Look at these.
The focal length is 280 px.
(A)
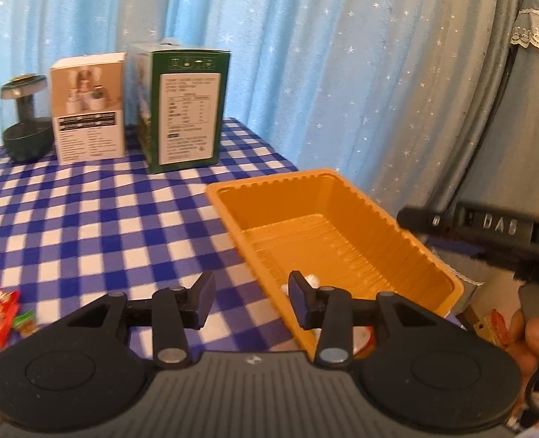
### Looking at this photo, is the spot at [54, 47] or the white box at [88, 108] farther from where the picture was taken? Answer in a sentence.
The more distant is the spot at [54, 47].

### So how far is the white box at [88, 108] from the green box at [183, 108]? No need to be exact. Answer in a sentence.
The distance is about 7 inches.

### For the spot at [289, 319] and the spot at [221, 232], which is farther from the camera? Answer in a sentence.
My answer is the spot at [221, 232].

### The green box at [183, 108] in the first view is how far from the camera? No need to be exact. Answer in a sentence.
It's roughly 15 inches from the lens.

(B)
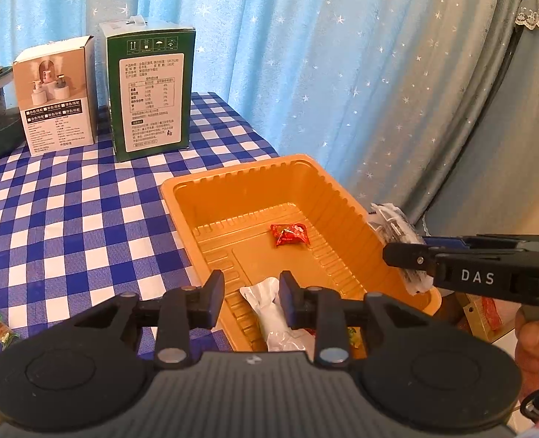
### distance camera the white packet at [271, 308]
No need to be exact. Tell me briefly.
Maybe 10 inches.

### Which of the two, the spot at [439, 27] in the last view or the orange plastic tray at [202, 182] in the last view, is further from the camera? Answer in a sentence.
I'd go with the spot at [439, 27] in the last view.

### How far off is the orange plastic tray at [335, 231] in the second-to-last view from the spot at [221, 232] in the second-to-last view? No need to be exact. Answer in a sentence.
It's about 7 inches.

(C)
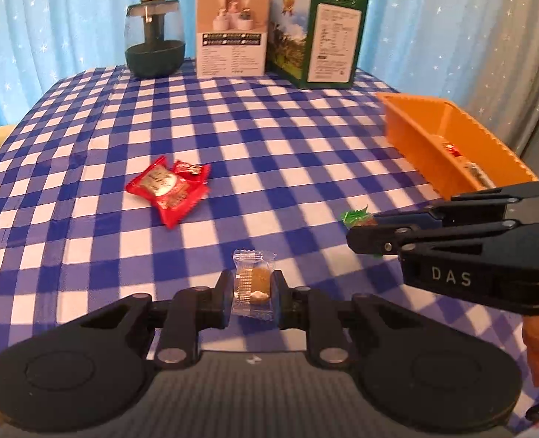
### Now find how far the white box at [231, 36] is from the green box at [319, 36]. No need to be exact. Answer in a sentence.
That's roughly 6 inches.

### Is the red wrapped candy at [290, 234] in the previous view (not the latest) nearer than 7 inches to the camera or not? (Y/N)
N

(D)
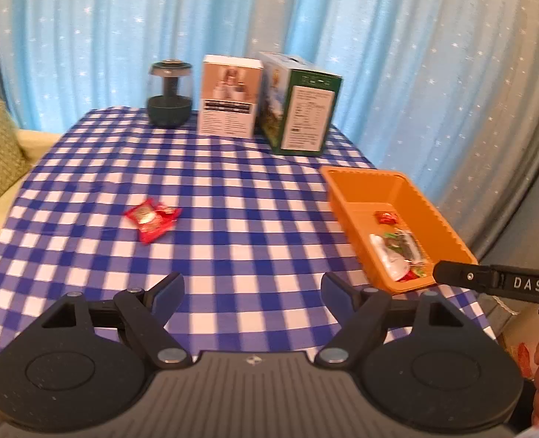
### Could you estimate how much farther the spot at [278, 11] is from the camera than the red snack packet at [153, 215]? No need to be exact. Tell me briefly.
10 inches farther.

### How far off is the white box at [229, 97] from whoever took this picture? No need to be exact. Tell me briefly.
Looks like 23 inches.

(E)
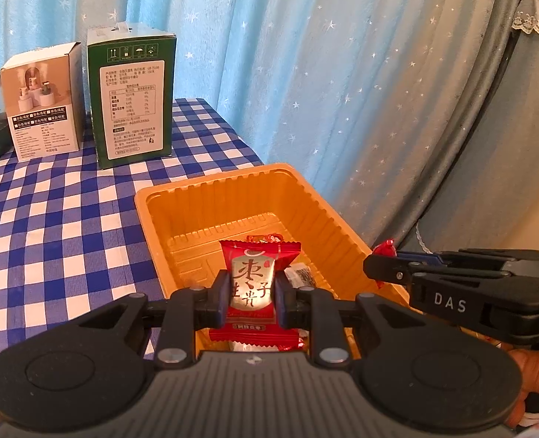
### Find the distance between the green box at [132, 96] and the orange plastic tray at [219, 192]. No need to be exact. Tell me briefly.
Estimated: 8 inches.

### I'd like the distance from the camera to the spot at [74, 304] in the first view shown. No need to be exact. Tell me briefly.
Looks like 9 inches.

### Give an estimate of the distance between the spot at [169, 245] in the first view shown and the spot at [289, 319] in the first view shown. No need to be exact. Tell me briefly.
Somewhere around 7 inches.

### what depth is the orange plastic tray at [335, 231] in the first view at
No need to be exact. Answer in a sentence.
It's about 16 inches away.

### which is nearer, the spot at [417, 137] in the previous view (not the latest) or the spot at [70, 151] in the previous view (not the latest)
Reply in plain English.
Going with the spot at [70, 151] in the previous view (not the latest).

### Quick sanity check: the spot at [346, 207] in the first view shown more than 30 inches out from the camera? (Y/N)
N

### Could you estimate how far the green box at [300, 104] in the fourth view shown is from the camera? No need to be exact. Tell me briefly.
Depth: 22 inches.

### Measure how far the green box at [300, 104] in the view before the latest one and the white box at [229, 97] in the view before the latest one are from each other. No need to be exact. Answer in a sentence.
That's roughly 6 inches.

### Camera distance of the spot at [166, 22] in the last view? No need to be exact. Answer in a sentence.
It's 19 inches away.

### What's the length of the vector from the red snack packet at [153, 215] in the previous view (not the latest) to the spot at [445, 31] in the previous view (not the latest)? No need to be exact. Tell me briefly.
Around 40 inches.

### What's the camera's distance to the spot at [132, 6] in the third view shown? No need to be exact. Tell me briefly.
Around 14 inches.

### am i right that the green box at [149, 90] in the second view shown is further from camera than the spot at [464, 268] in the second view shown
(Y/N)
Y

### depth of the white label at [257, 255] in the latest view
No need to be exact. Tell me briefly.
Around 6 inches.

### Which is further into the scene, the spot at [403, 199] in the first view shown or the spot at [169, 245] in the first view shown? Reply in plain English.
Looks like the spot at [403, 199] in the first view shown.

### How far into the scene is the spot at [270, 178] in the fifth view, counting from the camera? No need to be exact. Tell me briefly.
Somewhere near 14 inches.

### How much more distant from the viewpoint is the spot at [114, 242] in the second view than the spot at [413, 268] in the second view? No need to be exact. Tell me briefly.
About 4 inches.

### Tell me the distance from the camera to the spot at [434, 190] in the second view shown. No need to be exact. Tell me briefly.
Roughly 42 inches.

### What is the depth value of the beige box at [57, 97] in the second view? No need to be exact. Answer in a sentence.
It's roughly 12 inches from the lens.

